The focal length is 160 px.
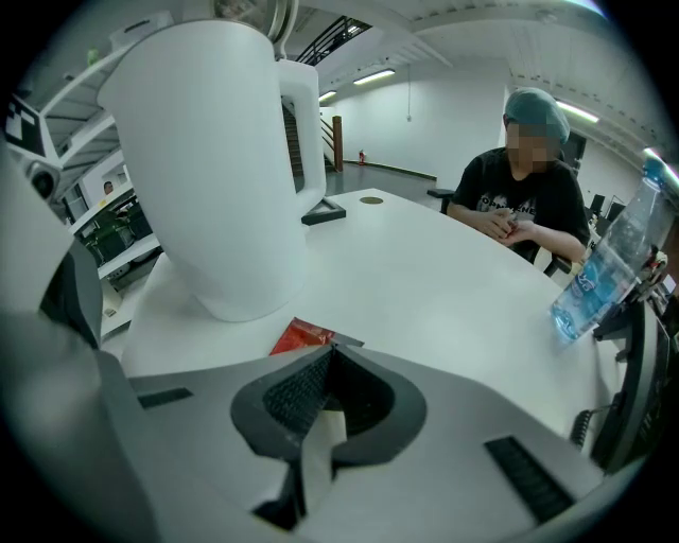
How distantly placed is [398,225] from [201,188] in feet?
0.93

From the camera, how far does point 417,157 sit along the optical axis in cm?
292.3

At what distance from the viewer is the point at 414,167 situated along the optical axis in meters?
3.11

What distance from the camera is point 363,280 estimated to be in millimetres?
179

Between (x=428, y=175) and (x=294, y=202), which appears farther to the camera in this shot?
(x=428, y=175)

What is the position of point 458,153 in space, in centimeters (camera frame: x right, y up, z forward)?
(227.8, 216.1, 216.5)

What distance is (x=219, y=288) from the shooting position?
116mm

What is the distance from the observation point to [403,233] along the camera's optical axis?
0.835ft

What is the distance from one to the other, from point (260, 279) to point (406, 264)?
0.560ft

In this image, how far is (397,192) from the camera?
2667 millimetres

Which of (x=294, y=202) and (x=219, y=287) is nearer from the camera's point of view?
(x=219, y=287)

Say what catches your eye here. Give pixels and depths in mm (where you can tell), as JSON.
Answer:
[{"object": "white kettle", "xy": [218, 158], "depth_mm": 74}, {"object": "water bottle", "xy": [607, 265]}, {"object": "white table", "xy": [446, 286], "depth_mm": 166}]

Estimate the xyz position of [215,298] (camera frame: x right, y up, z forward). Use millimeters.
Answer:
(-108, -27, 122)

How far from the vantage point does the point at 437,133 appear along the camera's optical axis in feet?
7.47

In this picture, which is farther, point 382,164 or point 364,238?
point 382,164

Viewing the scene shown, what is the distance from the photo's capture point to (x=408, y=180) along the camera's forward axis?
3173 mm

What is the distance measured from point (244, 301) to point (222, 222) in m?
0.07

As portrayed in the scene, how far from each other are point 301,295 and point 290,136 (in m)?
4.92
